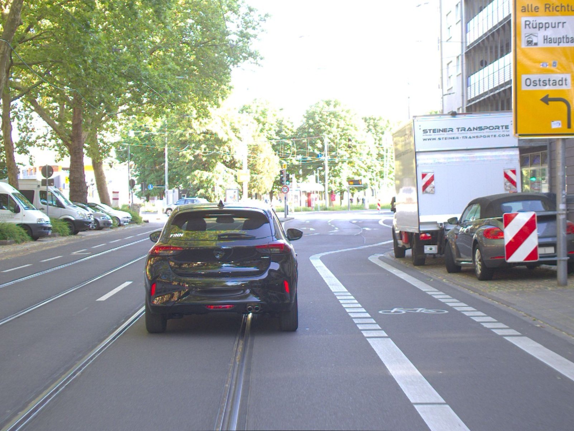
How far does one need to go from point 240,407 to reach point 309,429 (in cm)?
116

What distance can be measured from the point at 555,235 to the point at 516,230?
1985 mm

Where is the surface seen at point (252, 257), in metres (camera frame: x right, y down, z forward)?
(-0.36, 0.43, 12.74)

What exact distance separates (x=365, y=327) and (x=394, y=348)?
6.27 feet

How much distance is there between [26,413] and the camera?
8838 mm

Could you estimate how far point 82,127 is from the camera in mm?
73934

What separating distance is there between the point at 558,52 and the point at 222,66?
59921mm

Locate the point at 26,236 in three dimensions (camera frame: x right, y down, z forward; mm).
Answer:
(-9539, 758, 45008)

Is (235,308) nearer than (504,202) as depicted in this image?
Yes

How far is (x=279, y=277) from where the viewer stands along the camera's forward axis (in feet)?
42.2

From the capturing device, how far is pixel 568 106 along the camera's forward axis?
19026 millimetres

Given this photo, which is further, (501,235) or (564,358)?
(501,235)

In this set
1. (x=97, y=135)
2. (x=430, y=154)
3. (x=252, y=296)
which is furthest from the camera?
(x=97, y=135)

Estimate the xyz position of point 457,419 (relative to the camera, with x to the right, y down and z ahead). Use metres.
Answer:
(1.17, 1.39, 8.46)

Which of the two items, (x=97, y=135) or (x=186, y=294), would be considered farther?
(x=97, y=135)

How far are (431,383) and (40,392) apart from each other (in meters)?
3.16

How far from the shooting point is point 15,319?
15845mm

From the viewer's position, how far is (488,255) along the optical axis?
21.4 meters

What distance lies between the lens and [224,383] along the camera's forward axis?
401 inches

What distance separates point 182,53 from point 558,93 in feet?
166

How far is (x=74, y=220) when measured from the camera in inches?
2213

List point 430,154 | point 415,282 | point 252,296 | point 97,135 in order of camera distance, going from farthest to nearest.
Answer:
point 97,135 → point 430,154 → point 415,282 → point 252,296

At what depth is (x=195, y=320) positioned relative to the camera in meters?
13.4
